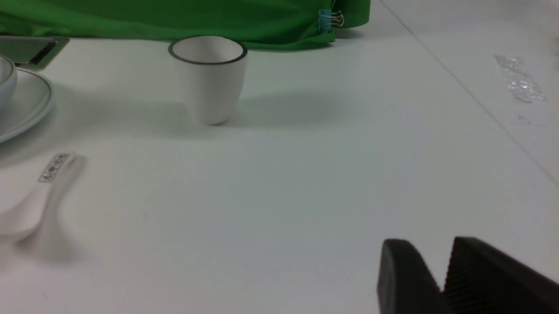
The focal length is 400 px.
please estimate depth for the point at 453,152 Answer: It's about 42.8 cm away.
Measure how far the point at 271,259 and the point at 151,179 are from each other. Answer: Close to 13.7 cm.
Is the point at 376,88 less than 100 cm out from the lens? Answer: yes
